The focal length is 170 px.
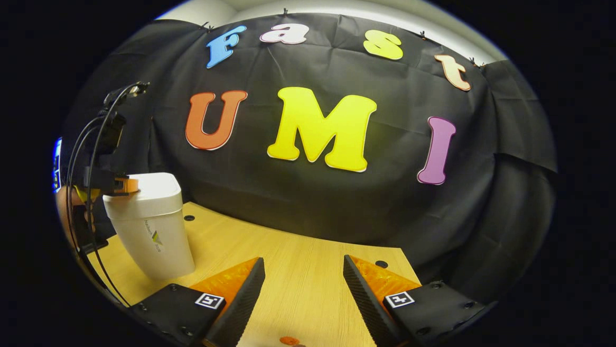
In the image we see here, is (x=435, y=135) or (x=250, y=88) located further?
(x=250, y=88)

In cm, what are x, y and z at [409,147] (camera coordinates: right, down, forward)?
(38.3, -11.5, 55.3)

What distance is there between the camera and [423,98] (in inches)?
20.64

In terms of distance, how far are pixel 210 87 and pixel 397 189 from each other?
38.20 inches

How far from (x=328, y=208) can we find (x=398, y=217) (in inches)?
11.84

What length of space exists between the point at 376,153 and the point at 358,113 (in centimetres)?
17.6

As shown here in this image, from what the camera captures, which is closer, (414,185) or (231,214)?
(414,185)

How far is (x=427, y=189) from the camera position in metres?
0.564

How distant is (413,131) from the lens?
1.781 feet

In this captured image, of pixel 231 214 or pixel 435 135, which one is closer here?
pixel 435 135

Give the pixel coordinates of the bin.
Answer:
[150, 225]

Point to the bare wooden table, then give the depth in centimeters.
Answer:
(304, 300), 32.2 centimeters

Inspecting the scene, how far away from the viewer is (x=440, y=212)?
0.565 metres

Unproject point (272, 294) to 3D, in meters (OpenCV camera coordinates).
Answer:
(-0.092, 0.355, 0.329)

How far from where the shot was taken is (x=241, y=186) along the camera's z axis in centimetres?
67.0

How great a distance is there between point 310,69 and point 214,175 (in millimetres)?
662

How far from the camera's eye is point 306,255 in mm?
539

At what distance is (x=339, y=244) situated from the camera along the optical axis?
0.634 m

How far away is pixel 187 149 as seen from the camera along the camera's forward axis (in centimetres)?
67.5
